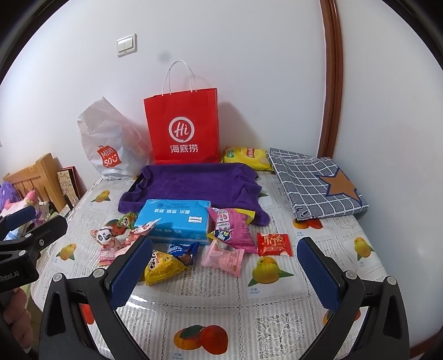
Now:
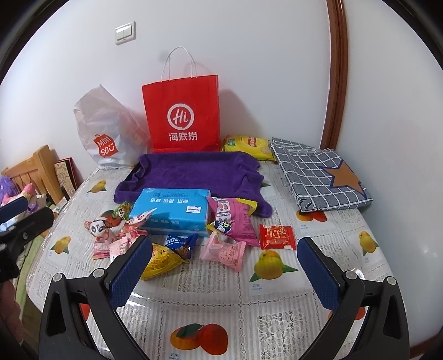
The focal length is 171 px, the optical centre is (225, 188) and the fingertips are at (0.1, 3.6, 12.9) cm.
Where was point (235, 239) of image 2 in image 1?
[234, 247]
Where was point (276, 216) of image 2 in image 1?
[273, 225]
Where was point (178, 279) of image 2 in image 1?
[181, 284]
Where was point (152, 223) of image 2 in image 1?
[156, 232]
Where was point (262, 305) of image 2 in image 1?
[260, 307]
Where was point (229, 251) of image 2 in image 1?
[228, 258]
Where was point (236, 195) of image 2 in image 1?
[235, 205]
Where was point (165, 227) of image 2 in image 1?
[168, 236]
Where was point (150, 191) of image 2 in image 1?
[154, 202]
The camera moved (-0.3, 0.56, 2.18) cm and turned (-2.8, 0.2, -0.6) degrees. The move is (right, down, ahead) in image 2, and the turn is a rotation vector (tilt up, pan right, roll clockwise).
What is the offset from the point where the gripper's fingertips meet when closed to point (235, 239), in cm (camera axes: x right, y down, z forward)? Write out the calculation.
Match in image 1: (234, 247)
Lens distortion: small
With the camera's turn undone = (234, 247) rotated by (2.8, -0.2, 0.6) degrees = (233, 238)
Parallax in x = 233 − 235 = -2 px, too small to triangulate
Depth ≈ 29.4 cm
Right of the camera ≈ 1.8 cm
Down from the camera ≈ 9.1 cm
From the fingertips = (right, down, depth) − fingertips = (1.8, 9.1, 29.4) − (0.1, 3.6, 12.9) = (1.7, 5.5, 16.5) cm
Between the fingers? no
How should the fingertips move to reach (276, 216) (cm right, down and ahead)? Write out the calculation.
Match in image 1: (273, 225)
Lens distortion: small
With the camera's turn undone = (273, 225) rotated by (2.8, -0.2, 0.6) degrees = (272, 217)
Parallax in x = 272 − 276 = -4 px, too small to triangulate
Depth ≈ 36.0 cm
Right of the camera ≈ 11.3 cm
Down from the camera ≈ 6.2 cm
From the fingertips = (right, down, depth) − fingertips = (11.3, 6.2, 36.0) − (0.1, 3.6, 12.9) = (11.2, 2.6, 23.1) cm
Between the fingers? no
